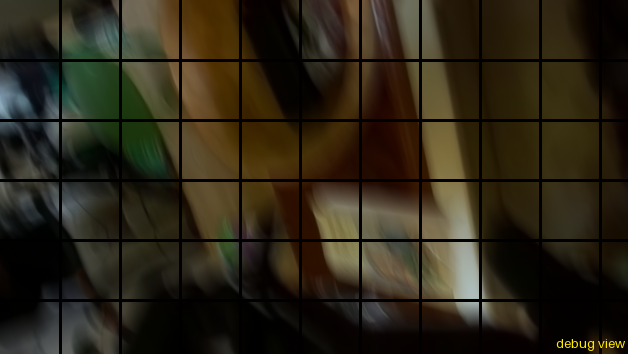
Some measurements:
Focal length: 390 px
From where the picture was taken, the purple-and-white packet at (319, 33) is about 396 mm away.
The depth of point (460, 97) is 764 mm.
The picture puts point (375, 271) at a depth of 539 mm.
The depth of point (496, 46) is 695 mm.
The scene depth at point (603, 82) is 782 mm.
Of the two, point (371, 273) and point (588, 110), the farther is point (588, 110).
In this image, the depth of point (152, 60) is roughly 712 mm.
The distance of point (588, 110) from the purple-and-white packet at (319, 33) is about 691 mm.
